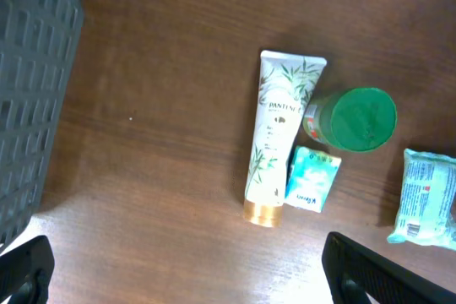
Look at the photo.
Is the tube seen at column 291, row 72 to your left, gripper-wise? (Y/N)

N

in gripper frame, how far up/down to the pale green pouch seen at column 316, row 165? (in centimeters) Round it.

down 9 cm

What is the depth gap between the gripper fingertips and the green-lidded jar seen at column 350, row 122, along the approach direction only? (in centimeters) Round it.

19 cm

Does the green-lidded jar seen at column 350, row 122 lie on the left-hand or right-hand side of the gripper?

right

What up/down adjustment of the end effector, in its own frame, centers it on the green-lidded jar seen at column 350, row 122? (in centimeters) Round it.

down 2 cm

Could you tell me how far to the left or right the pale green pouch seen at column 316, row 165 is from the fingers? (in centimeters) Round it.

right 15 cm

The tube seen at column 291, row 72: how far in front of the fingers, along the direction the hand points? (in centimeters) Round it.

26 cm

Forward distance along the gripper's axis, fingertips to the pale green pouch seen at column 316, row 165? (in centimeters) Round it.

22 cm

